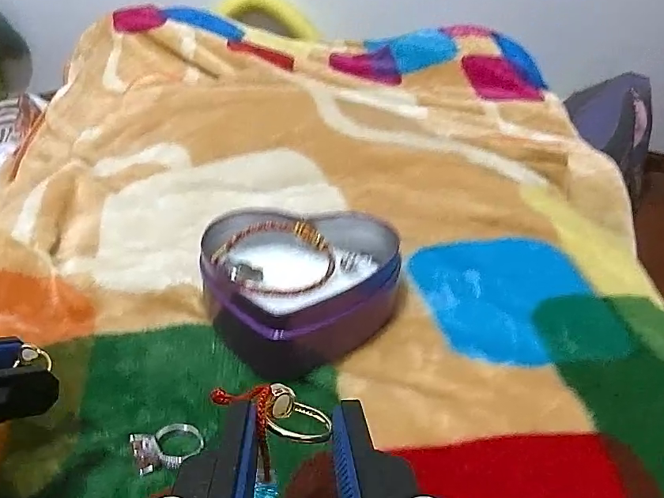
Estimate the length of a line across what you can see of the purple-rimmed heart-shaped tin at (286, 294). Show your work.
Physical size ≈ 8.8 cm
Edge pixels: (205, 294), (396, 294)
Apparent size = 396 − 205 = 191 px
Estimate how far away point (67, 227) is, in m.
0.33
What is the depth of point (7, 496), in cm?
16.2
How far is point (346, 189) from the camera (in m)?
0.33
